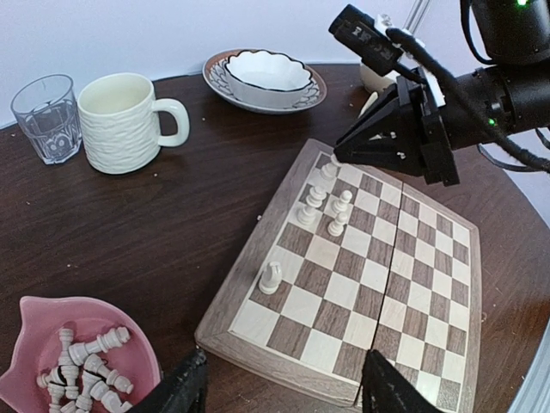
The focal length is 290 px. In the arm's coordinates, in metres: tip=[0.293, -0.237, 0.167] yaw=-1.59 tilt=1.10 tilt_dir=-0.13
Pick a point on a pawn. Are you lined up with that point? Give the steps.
Pawn: pixel (335, 230)
Going straight down, the gripper lands at: (244, 388)
Error right in the image ≈ 0.078 m
Error up in the image ≈ 0.153 m
Image right, in the arm's axes = (cos(yaw), sin(yaw)) = (cos(-1.59), sin(-1.59)) = (-0.019, -1.000)
Image up, in the arm's axes = (-sin(yaw), cos(yaw)) = (1.000, -0.019)
Move = error right × image right + error up × image up = 0.078 × (-0.019, -1.000) + 0.153 × (1.000, -0.019) = (0.152, -0.081) m
Goal = tip + move = (0.293, -0.237) + (0.152, -0.081) = (0.445, -0.318) m
Distance to move = √(0.152² + (-0.081)²) = 0.172 m
Lined up (within 0.02 m)? 0.172 ≥ 0.02, so no
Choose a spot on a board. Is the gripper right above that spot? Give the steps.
Board: pixel (392, 286)
Going straight down, the gripper lands at: (244, 388)
Error right in the image ≈ 0.140 m
Error up in the image ≈ 0.099 m
Image right, in the arm's axes = (cos(yaw), sin(yaw)) = (cos(-1.59), sin(-1.59)) = (-0.019, -1.000)
Image up, in the arm's axes = (-sin(yaw), cos(yaw)) = (1.000, -0.019)
Move = error right × image right + error up × image up = 0.140 × (-0.019, -1.000) + 0.099 × (1.000, -0.019) = (0.096, -0.142) m
Goal = tip + move = (0.293, -0.237) + (0.096, -0.142) = (0.389, -0.379) m
Distance to move = √(0.096² + (-0.142)²) = 0.171 m
Lined up (within 0.02 m)? 0.171 ≥ 0.02, so no
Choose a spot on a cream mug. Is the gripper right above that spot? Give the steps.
Cream mug: pixel (113, 145)
Going straight down, the gripper lands at: (244, 388)
Error right in the image ≈ -0.169 m
Error up in the image ≈ 0.208 m
Image right, in the arm's axes = (cos(yaw), sin(yaw)) = (cos(-1.59), sin(-1.59)) = (-0.019, -1.000)
Image up, in the arm's axes = (-sin(yaw), cos(yaw)) = (1.000, -0.019)
Move = error right × image right + error up × image up = -0.169 × (-0.019, -1.000) + 0.208 × (1.000, -0.019) = (0.211, 0.165) m
Goal = tip + move = (0.293, -0.237) + (0.211, 0.165) = (0.504, -0.072) m
Distance to move = √(0.211² + 0.165²) = 0.268 m
Lined up (within 0.02 m)? 0.268 ≥ 0.02, so no
